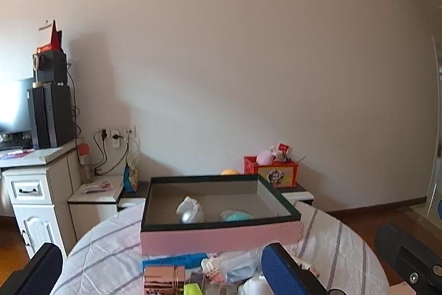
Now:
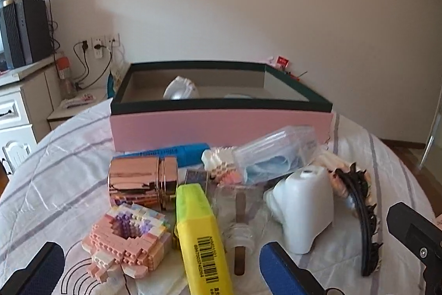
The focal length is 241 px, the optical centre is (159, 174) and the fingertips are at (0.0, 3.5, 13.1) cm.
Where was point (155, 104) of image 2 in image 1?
[172, 226]
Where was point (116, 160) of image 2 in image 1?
[146, 267]
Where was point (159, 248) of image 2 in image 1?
out of view
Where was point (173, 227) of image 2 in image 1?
out of view
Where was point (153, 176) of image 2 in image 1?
[170, 278]
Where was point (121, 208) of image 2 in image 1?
out of view
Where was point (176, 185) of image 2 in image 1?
[184, 283]
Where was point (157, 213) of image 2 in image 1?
out of view
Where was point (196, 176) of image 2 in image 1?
[196, 277]
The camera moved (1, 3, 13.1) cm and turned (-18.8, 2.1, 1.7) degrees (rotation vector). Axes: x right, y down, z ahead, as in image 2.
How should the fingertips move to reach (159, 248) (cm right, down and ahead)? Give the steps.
In image 1: out of view, so can't triangulate
Depth by eye ≈ 14.4 cm
Right of the camera ≈ 0.0 cm
Down from the camera ≈ 4.6 cm
Offset = (right, down, depth) - fingertips = (0.0, 4.6, 14.4) - (0.0, 3.5, 13.1) = (0.0, 1.1, 1.3) cm
Is that point where the fingertips would close? maybe
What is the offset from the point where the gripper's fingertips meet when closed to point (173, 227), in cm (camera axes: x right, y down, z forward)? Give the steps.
In image 1: out of view, so can't triangulate
Depth by eye ≈ 16.6 cm
Right of the camera = (x - centre x) × depth / focal length = (173 - 159) × 16.6 / 241 = 1.0 cm
Down from the camera = (y - centre y) × depth / focal length = (227 - 174) × 16.6 / 241 = 3.7 cm
Offset = (right, down, depth) - fingertips = (1.0, 3.7, 16.6) - (0.0, 3.5, 13.1) = (1.0, 0.2, 3.5) cm
Is that point where the fingertips would close? no
